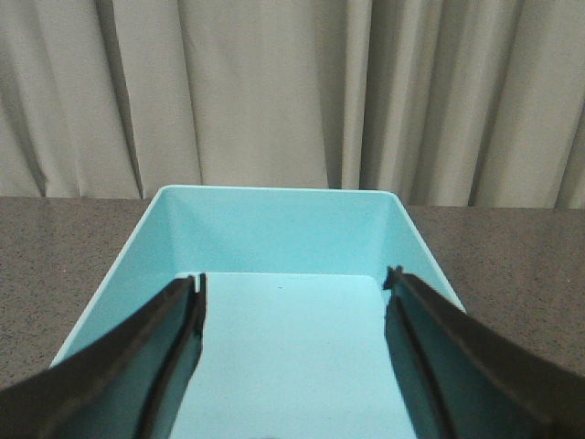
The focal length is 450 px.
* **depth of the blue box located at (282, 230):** 472 millimeters
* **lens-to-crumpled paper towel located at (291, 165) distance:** Crumpled paper towel not found
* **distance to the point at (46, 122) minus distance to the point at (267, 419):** 285 millimeters
